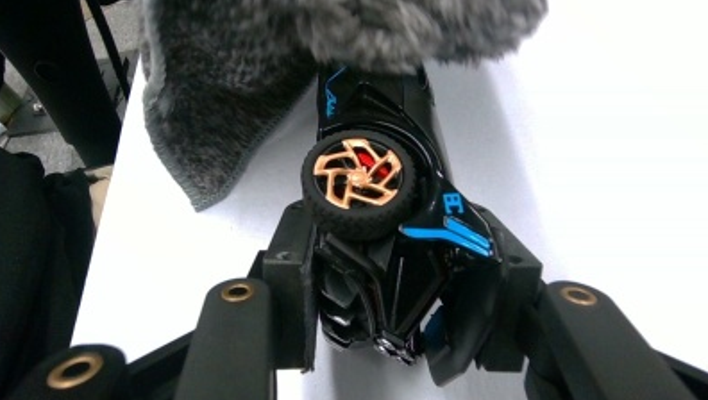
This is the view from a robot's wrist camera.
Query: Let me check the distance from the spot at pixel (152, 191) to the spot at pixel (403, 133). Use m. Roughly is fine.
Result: Approx. 0.11 meters
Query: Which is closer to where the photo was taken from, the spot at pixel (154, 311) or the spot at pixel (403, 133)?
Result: The spot at pixel (403, 133)
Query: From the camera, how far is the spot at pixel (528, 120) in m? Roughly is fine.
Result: Approx. 0.16 meters
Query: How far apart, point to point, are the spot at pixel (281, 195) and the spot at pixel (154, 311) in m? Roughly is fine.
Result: Approx. 0.06 meters
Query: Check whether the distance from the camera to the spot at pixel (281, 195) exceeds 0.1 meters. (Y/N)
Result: Y
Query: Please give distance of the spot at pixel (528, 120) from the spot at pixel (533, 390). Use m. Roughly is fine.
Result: Approx. 0.12 meters
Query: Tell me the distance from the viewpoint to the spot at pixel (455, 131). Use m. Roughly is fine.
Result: Approx. 0.16 meters
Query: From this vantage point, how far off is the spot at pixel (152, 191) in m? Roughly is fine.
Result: Approx. 0.15 meters
